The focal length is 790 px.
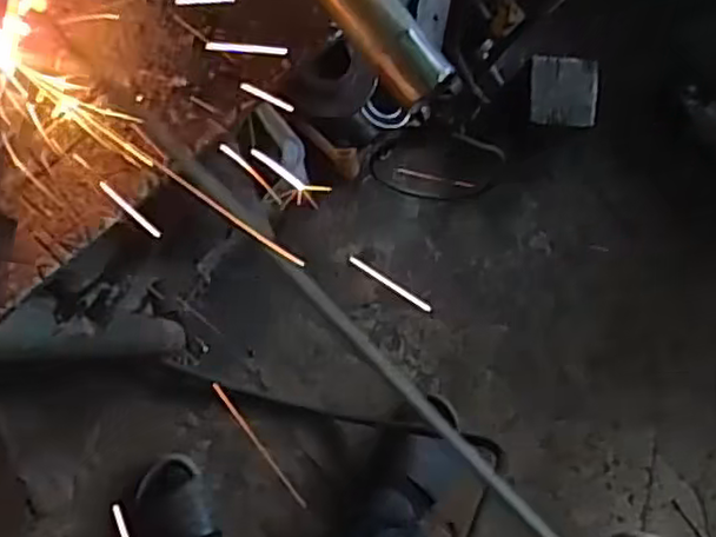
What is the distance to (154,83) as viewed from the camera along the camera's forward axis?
0.296 metres

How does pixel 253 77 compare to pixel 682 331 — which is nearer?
pixel 253 77

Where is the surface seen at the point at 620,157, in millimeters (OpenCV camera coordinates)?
(402, -171, 1193)

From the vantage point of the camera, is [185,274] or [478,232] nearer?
[185,274]

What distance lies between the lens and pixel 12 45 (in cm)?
26.4

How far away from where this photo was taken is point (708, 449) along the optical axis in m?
1.181

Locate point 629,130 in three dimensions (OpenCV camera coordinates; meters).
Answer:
(0.417, -0.212, 1.192)

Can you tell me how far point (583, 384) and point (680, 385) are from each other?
5.67 inches

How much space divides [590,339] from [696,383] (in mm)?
171

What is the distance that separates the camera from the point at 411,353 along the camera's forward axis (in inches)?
46.37

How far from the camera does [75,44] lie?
0.298 m

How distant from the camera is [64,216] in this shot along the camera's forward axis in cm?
29.0

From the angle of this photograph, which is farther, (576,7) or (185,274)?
(576,7)

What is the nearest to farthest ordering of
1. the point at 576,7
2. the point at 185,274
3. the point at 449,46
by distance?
the point at 185,274, the point at 449,46, the point at 576,7

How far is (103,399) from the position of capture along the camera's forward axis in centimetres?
115.3

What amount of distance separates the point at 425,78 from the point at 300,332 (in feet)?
3.022

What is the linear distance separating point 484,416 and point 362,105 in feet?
1.623

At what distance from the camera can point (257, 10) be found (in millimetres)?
298

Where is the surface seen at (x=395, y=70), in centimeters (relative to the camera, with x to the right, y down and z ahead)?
(1.3, -7.0, 27.7)

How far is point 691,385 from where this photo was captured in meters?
1.174

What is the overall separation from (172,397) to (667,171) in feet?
2.644

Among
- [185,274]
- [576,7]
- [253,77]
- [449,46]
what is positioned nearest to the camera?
[253,77]

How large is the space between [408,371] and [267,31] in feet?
3.027
